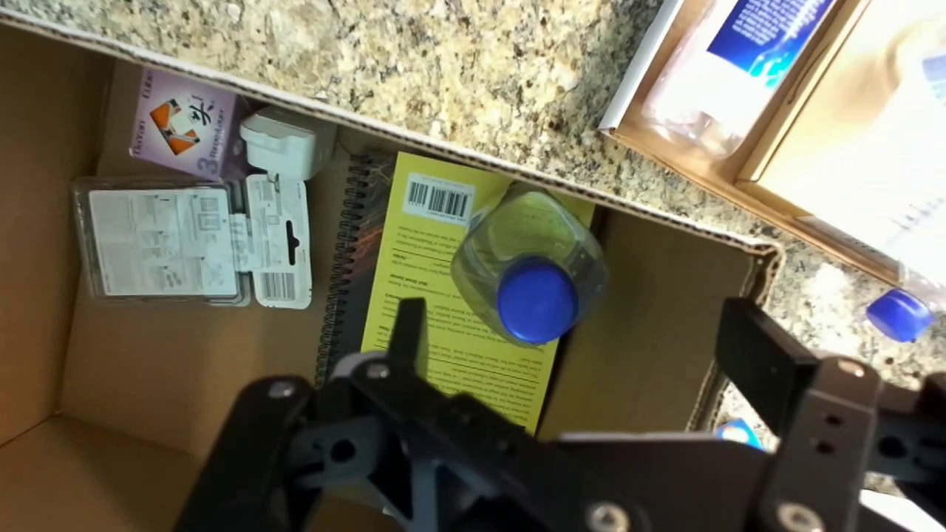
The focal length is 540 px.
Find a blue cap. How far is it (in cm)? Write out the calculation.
Position in the image: (536, 298)
Edge pixels: (503, 273), (568, 329)
Apparent span = √((568 - 503)² + (329 - 273)²) = 86 px
True span ≈ 3.1 cm
Depth = focal length × true span / apparent span = 540 × 3.1 / 86 = 19.5 cm
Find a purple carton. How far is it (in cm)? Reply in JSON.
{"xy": [188, 125], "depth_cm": 34.5}
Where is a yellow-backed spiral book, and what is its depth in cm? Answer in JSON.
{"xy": [443, 311], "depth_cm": 38.5}
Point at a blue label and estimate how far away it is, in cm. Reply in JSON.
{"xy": [738, 74], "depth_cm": 31.9}
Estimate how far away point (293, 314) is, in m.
0.431
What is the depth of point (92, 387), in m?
0.454
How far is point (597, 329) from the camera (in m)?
0.315
